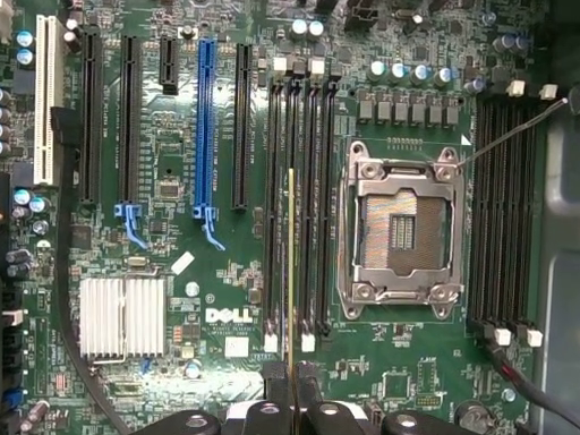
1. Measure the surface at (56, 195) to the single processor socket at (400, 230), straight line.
It's about 19.4 centimeters.
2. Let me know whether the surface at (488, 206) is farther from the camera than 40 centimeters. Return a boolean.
False
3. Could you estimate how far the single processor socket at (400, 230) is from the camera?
The depth is 26.5 centimeters.
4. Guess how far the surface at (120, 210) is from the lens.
The depth is 22.8 centimeters.
